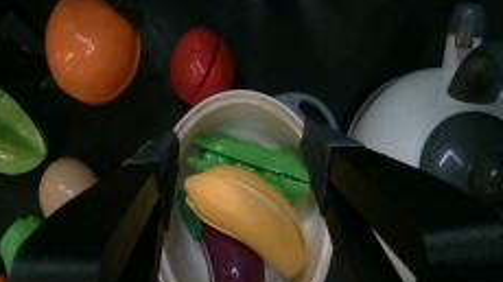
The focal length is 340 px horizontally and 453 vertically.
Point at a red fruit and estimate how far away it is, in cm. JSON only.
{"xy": [202, 64], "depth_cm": 25.7}
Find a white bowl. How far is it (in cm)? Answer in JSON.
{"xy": [248, 114], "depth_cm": 24.4}
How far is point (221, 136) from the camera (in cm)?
25.4
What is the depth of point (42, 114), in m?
0.314
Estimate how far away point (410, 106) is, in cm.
21.3
